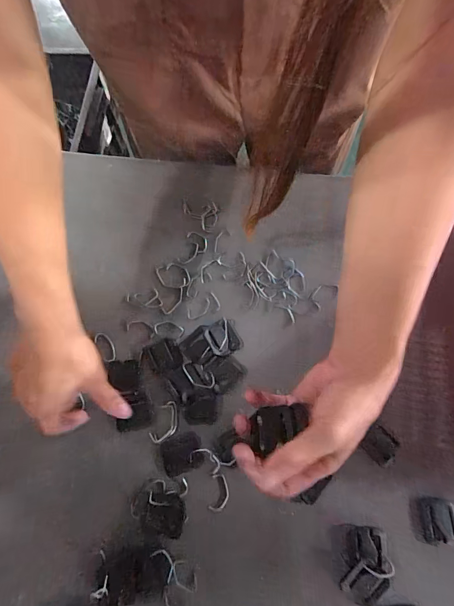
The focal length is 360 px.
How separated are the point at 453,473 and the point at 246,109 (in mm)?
444

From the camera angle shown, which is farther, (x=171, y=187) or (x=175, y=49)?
(x=171, y=187)

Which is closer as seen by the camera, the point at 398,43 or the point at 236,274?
the point at 398,43

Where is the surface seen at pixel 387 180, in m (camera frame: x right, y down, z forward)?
(0.116, -0.088, 0.257)

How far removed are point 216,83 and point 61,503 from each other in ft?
1.511

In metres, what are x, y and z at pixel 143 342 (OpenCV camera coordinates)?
(-0.093, 0.044, 0.397)

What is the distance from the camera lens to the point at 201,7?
312 millimetres

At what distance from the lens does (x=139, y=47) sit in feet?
1.217

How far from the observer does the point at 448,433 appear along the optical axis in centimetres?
37.0

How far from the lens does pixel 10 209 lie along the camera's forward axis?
0.258 meters

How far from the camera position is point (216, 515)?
1.131 feet

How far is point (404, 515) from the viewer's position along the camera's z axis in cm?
34.4

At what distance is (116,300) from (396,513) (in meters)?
0.364

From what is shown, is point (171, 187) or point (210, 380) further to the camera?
point (171, 187)

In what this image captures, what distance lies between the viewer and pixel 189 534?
1.107ft

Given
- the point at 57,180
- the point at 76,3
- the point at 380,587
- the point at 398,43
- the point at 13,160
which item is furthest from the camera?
the point at 76,3

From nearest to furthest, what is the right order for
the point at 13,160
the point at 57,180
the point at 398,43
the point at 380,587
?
the point at 398,43 < the point at 13,160 < the point at 57,180 < the point at 380,587

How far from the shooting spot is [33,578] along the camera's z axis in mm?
331

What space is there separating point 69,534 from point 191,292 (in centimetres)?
26.9

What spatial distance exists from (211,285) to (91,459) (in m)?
0.223

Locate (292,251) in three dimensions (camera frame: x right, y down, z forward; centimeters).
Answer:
(8.0, -6.3, 43.0)

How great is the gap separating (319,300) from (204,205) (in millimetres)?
186

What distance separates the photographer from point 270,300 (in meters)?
0.416
